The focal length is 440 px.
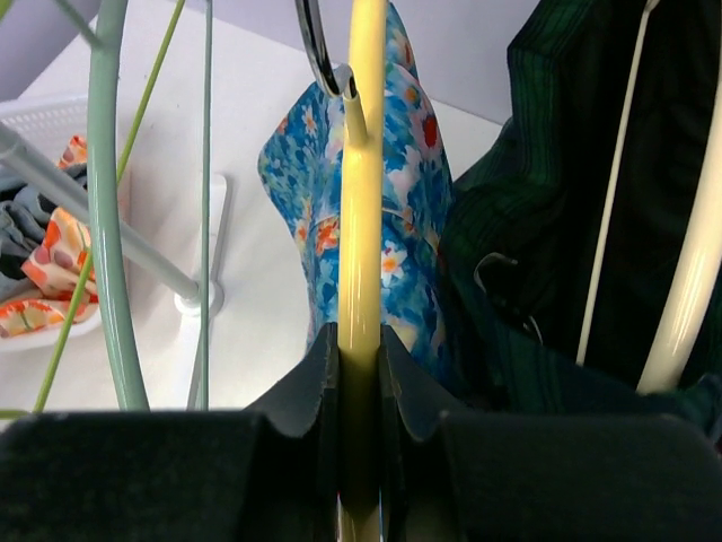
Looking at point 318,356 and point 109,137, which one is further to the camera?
point 109,137

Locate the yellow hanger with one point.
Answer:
(361, 203)

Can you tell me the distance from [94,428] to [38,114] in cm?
74.8

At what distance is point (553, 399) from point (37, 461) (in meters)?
0.172

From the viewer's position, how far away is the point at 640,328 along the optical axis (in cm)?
23.1

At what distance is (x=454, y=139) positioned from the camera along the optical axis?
0.659 m

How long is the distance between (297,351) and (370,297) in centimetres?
46.3

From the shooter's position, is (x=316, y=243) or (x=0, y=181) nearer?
(x=316, y=243)

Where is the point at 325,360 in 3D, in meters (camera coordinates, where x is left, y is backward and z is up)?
(0.010, -0.107, -0.020)

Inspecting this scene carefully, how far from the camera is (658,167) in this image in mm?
246

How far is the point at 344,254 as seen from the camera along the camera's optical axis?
0.399 feet

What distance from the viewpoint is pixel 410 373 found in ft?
0.324

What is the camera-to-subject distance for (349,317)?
0.118 meters

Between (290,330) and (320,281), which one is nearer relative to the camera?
(320,281)

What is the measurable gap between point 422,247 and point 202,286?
403 millimetres

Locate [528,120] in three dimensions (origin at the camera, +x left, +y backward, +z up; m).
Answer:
(-0.122, -0.329, 0.116)

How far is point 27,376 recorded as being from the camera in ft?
1.885

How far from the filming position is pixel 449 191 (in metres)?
0.307
